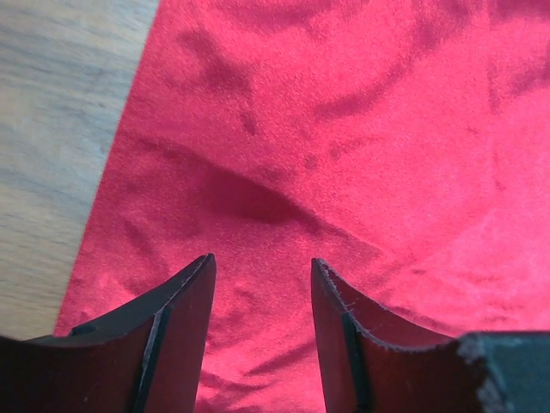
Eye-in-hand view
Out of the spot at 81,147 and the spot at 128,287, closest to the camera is the spot at 81,147.
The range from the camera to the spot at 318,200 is 17.1 cm.
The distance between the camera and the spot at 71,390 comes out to 5.1 cm.
